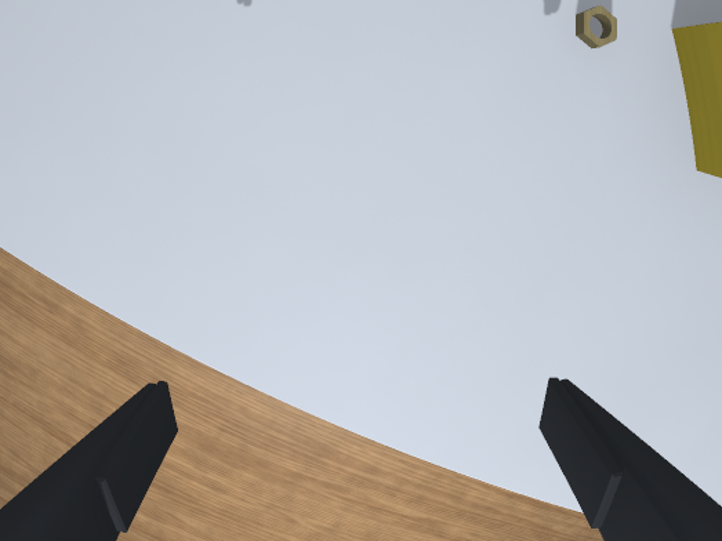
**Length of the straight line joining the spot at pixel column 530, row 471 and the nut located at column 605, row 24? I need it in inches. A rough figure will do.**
Looks like 7 inches.

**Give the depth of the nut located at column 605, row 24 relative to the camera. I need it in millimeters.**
Its depth is about 132 millimeters.

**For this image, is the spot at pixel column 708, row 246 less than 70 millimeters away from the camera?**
No

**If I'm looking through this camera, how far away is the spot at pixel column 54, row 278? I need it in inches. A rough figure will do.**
That's 7 inches.

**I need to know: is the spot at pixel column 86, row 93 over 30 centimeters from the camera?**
No

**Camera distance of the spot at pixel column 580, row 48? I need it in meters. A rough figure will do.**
0.14 meters from the camera.

